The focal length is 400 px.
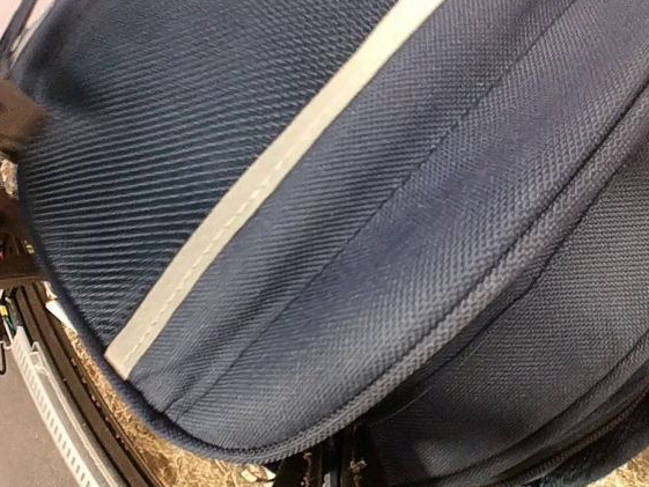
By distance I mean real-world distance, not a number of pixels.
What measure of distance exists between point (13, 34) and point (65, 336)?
297 mm

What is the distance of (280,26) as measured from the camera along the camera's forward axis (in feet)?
0.29

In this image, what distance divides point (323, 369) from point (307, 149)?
4.4 cm

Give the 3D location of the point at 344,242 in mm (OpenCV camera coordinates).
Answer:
(4, 0, 77)

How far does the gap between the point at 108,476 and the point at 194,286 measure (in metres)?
0.35

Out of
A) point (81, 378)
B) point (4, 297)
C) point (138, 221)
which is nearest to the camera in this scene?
point (138, 221)

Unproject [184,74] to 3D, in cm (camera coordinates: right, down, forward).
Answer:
(-3.6, -4.3, 9.0)

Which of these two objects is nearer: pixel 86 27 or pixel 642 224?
pixel 642 224

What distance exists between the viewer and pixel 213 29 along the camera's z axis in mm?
93

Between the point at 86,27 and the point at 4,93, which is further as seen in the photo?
the point at 86,27

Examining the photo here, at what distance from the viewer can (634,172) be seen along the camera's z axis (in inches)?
2.86

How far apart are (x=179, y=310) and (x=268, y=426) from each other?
3.2 centimetres

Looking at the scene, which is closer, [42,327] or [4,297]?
[42,327]

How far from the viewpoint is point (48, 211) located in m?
0.10

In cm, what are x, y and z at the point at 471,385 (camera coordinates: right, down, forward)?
(3.7, 3.6, 9.2)

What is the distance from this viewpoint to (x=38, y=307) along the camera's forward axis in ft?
1.26

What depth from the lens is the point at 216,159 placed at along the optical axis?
89 millimetres

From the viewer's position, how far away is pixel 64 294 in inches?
3.74

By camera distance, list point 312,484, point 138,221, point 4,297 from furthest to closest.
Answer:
point 4,297, point 138,221, point 312,484

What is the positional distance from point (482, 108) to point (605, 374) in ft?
0.24

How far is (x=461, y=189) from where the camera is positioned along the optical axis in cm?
6.4

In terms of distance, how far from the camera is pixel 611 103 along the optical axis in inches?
2.09

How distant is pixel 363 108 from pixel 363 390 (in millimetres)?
53
